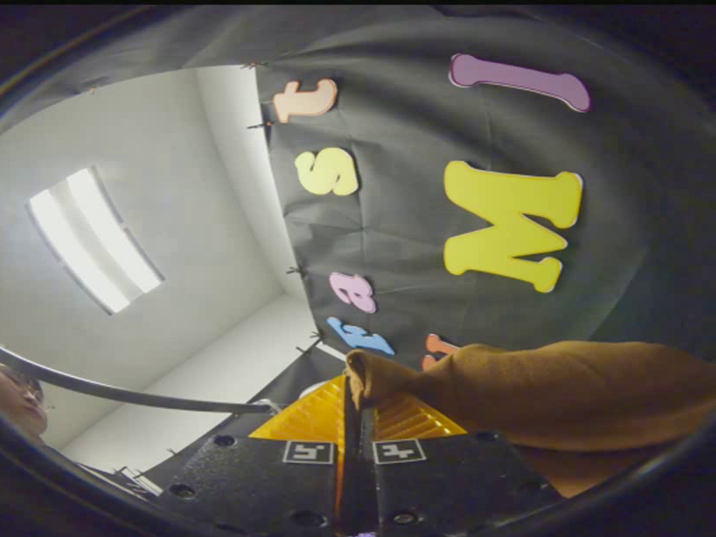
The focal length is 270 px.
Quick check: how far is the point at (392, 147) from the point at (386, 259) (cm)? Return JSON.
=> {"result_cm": 34.1}
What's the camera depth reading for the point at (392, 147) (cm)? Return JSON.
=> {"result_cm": 49.0}
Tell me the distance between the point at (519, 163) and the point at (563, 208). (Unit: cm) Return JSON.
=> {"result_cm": 12.0}
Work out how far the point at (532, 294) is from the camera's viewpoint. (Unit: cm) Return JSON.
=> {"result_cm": 50.1}
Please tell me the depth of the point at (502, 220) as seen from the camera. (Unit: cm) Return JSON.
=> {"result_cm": 44.9}
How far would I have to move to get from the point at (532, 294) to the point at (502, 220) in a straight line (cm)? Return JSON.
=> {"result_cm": 21.3}
